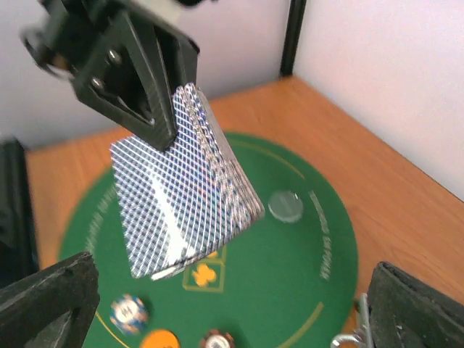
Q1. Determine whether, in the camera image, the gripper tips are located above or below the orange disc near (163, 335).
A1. above

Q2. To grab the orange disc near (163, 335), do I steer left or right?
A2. left

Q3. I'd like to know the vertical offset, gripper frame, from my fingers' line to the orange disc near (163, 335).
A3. 11.1 inches down

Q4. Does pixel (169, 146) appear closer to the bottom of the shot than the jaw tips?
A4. no

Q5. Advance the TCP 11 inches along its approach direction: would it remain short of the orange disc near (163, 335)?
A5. no

